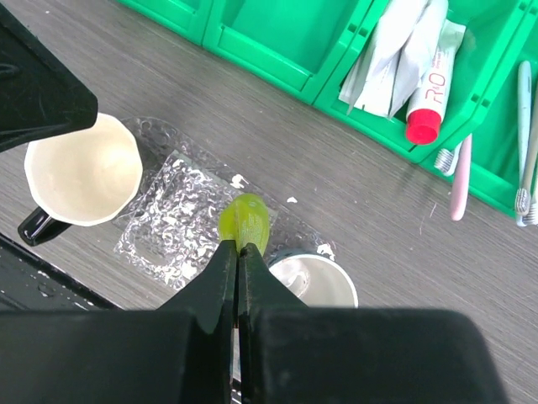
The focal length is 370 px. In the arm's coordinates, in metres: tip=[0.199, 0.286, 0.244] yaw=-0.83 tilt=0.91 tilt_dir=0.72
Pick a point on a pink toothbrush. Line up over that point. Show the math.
Pink toothbrush: pixel (461, 177)
Spot straight below the gripper: (232, 231)
Error right in the picture ≈ 0.202 m
Error up in the picture ≈ 0.050 m
Picture right, in the arm's axes = (cos(yaw), sin(yaw)) = (cos(-0.83), sin(-0.83)) = (0.675, -0.738)
Picture up, in the arm's axes = (-sin(yaw), cos(yaw)) = (0.738, 0.675)
Move = error right × picture right + error up × picture up = 0.202 × (0.675, -0.738) + 0.050 × (0.738, 0.675) = (0.173, -0.115) m
Goal = tip + move = (0.199, 0.286) + (0.173, -0.115) = (0.372, 0.171) m
Length of the move = √(0.173² + (-0.115)²) = 0.208 m
Lined up before the move (within 0.02 m)? 0.208 ≥ 0.02, so no
